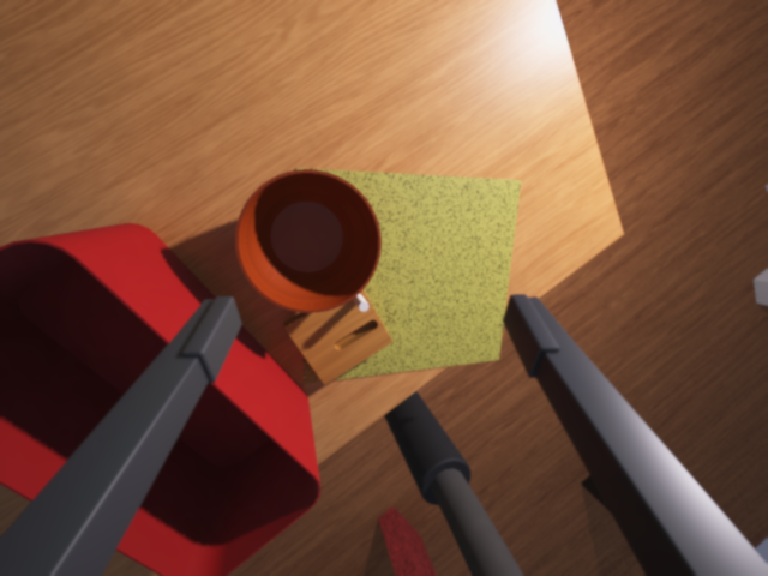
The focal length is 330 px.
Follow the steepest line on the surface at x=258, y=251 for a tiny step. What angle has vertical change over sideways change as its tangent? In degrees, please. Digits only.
62

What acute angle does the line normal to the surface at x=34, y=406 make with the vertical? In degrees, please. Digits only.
90

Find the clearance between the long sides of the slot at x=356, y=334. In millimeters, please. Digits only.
14

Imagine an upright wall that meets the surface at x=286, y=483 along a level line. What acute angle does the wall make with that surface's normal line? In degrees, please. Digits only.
90

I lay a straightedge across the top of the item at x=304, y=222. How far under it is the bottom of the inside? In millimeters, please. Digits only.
65

